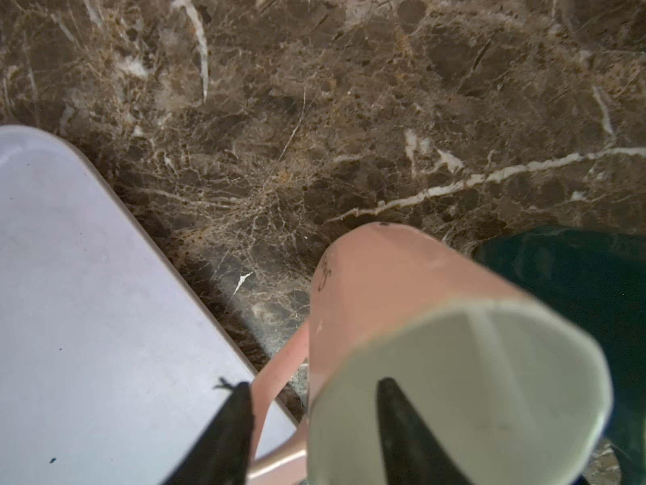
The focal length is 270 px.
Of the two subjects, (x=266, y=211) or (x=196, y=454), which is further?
(x=266, y=211)

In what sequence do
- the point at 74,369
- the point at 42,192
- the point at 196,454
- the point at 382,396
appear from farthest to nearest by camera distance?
the point at 74,369 > the point at 42,192 > the point at 382,396 > the point at 196,454

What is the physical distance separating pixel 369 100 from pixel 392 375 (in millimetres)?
141

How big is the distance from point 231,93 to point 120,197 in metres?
0.087

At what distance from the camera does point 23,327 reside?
0.164 meters

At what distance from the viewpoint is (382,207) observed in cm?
17.6

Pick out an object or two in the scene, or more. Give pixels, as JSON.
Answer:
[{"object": "dark teal mug", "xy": [600, 277]}]

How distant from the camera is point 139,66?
5.68 inches

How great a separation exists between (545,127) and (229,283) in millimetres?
225

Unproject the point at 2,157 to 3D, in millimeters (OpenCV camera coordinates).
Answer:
(-173, -43, 141)

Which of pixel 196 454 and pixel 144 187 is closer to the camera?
pixel 196 454

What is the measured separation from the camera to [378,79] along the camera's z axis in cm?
16.0

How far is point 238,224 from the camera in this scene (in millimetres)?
168

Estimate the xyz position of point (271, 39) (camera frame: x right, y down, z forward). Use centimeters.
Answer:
(-2.9, -10.6, 14.9)

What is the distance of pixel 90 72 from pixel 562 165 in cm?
29.2

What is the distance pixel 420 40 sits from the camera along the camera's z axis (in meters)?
0.158

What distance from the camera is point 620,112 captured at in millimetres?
181

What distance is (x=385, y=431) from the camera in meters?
0.081
